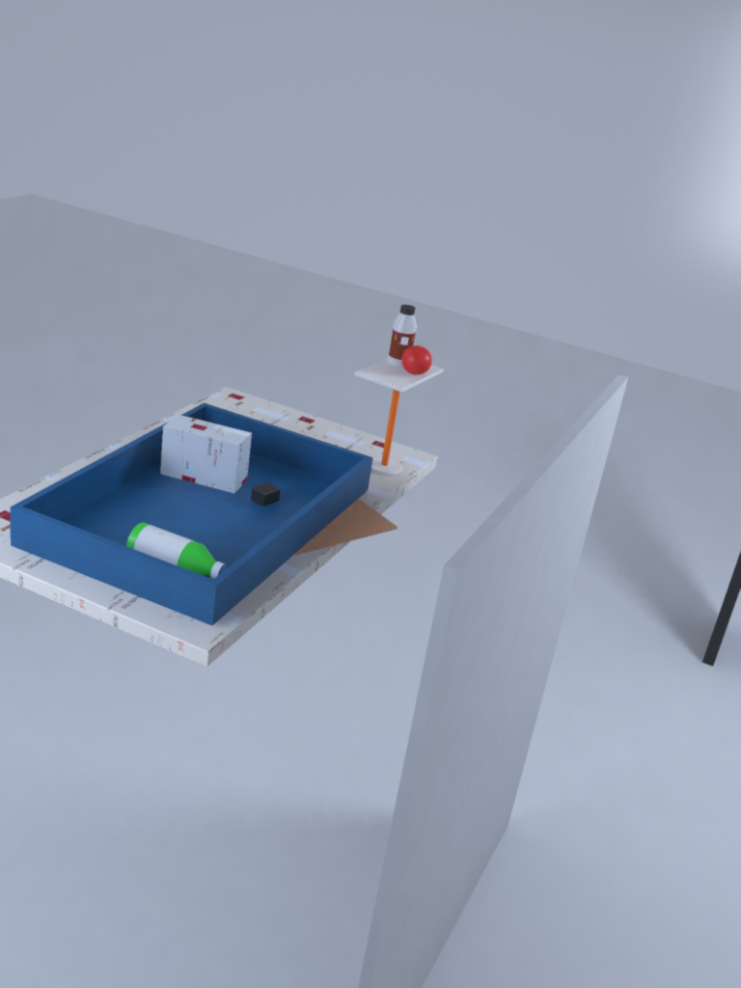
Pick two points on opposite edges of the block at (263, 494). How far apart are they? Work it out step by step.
Physical span ≈ 5.6 cm
Edge pixels: (252, 499), (279, 488)
Apparent span = sqrt((279 - 252)^2 + (499 - 488)^2) = 29 px
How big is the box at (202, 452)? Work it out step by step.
Physical span ≈ 17.2 cm
Edge pixels: (162, 443), (248, 464)
Apparent span = sqrt((248 - 162)^2 + (464 - 443)^2) = 89 px
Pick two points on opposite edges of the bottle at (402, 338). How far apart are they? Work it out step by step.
Physical span ≈ 12.7 cm
Edge pixels: (398, 366), (408, 305)
Apparent span = sqrt((408 - 398)^2 + (366 - 305)^2) = 62 px
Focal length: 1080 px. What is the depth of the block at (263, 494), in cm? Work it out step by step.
Depth = focal length * physical span / apparent span = 1080 * 5.6 / 29 = 208.6 cm
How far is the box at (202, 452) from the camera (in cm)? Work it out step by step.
Depth = focal length * physical span / apparent span = 1080 * 17.2 / 89 = 208.7 cm
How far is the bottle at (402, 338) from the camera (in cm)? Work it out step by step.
Depth = focal length * physical span / apparent span = 1080 * 12.7 / 62 = 221.2 cm
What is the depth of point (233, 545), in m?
1.930
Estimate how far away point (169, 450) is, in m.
2.106
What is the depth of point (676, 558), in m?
4.138
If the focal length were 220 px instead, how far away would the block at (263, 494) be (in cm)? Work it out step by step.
Depth = focal length * physical span / apparent span = 220 * 5.6 / 29 = 42.5 cm
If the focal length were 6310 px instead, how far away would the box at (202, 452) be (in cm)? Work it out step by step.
Depth = focal length * physical span / apparent span = 6310 * 17.2 / 89 = 1219.5 cm
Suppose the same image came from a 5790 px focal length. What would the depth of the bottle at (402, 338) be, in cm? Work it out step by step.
Depth = focal length * physical span / apparent span = 5790 * 12.7 / 62 = 1186.0 cm
